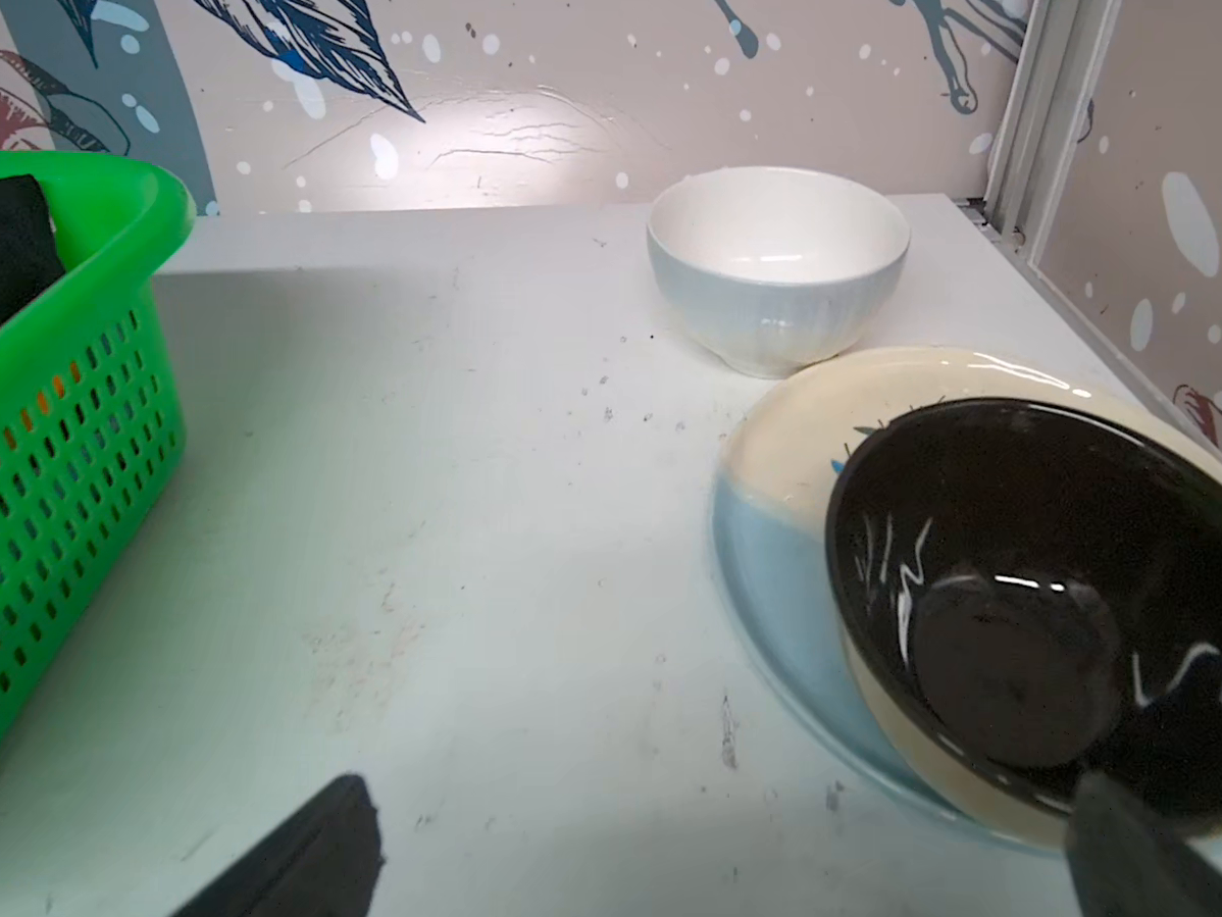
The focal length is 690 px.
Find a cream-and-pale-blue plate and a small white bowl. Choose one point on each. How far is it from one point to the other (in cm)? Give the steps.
Cream-and-pale-blue plate: pixel (788, 449), depth ~ 28.3 cm
Small white bowl: pixel (774, 245), depth ~ 37.5 cm
Gap across the image ~ 10.0 cm
Depth gap = 37.5 - 28.3 = 9.2 cm
Straight-line distance = sqrt(gap across the image**2 + depth gap**2) = sqrt(10.0**2 + 9.2**2) = 13.6 cm
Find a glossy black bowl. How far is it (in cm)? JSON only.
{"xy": [1080, 598], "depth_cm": 20.5}
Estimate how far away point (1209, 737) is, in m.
0.156
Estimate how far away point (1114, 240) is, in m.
0.444
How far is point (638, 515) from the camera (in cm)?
26.5
